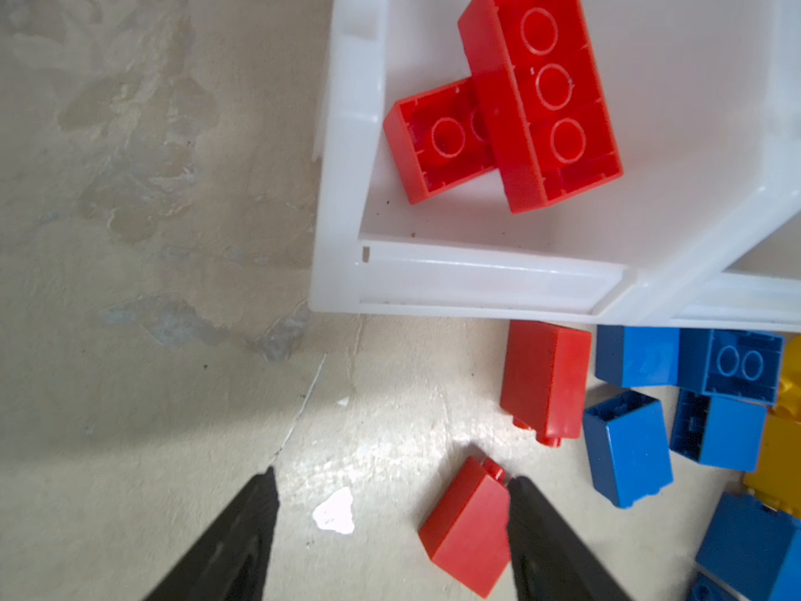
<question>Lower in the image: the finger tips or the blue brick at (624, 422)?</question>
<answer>The finger tips.</answer>
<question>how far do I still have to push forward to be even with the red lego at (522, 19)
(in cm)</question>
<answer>7.7 cm.</answer>
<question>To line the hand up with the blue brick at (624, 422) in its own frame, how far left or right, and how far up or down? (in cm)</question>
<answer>10.5 cm right, 4.1 cm down.</answer>
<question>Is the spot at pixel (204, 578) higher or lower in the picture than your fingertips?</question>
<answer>Lower.</answer>
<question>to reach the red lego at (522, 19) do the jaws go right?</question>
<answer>Yes.</answer>
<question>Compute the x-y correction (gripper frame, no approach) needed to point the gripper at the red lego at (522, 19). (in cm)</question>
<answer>4.1 cm right, 10.3 cm up.</answer>
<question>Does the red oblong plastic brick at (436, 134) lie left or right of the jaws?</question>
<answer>Right.</answer>
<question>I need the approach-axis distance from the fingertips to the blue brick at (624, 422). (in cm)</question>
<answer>6.4 cm.</answer>
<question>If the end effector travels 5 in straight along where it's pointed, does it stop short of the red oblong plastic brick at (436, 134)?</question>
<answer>No.</answer>
